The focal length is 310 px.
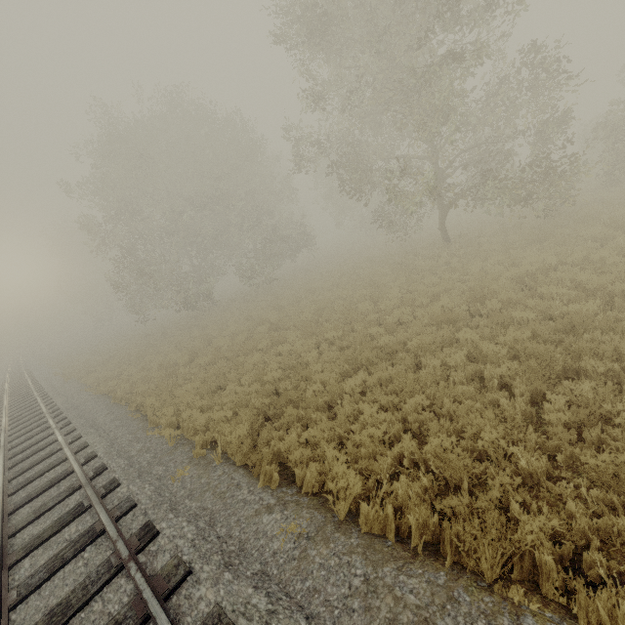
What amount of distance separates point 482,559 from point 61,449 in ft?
39.3

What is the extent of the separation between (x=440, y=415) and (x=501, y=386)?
1.51 metres

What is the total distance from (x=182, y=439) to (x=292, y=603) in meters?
5.68

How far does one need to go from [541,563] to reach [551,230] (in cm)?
1442

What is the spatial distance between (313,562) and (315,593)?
0.34 metres

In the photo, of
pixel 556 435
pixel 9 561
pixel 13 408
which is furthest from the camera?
pixel 13 408

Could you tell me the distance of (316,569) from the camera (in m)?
3.81

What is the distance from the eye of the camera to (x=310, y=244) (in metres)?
30.3

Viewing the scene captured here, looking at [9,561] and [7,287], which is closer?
[9,561]

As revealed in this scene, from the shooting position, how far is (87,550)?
533cm

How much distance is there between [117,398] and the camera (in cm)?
1359

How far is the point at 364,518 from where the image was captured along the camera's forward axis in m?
4.27

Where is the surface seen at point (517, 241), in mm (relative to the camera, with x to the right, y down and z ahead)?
(9508, -3290, 14523)

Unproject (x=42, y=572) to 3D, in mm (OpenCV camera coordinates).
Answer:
(-4442, 4281, 5141)

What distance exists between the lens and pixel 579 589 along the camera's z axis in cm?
298

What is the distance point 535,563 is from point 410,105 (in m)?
15.8

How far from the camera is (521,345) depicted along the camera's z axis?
22.4ft

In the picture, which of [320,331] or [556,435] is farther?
[320,331]

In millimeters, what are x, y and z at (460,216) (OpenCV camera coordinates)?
(12968, -8431, 27391)

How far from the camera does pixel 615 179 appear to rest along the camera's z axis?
17.1 meters

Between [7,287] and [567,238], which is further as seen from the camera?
[7,287]

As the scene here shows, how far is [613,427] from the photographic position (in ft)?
15.4

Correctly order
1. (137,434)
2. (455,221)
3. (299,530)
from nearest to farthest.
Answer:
1. (299,530)
2. (137,434)
3. (455,221)
